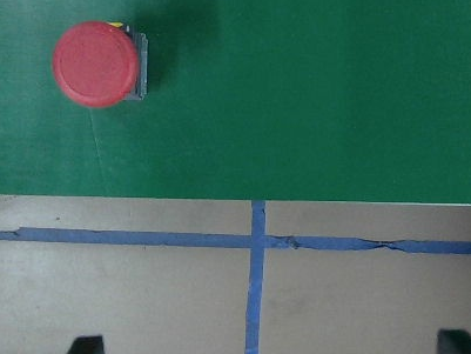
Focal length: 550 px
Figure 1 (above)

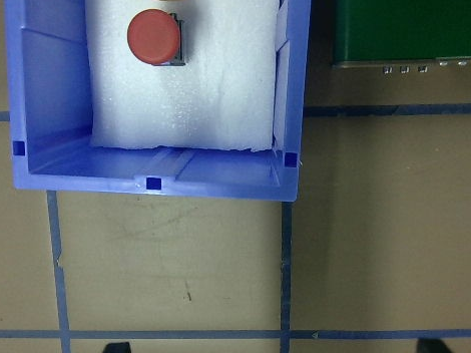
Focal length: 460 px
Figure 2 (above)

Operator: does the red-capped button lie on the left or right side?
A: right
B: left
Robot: B
